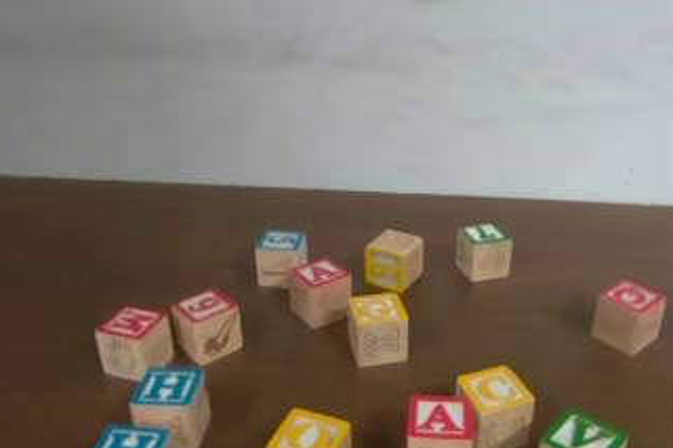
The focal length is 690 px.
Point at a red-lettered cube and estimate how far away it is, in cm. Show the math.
Position in the image: (135, 343)
Edges: (99, 352), (168, 334)
Span in pixels = √((168 - 99)² + (352 - 334)²) = 71 px
Actual span ≈ 3.9 cm
Depth = focal length · actual span / span in pixels = 690 · 3.9 / 71 = 37.9 cm
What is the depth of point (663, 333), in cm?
43.7
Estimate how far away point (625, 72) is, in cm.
55.8
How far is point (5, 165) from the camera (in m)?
0.670
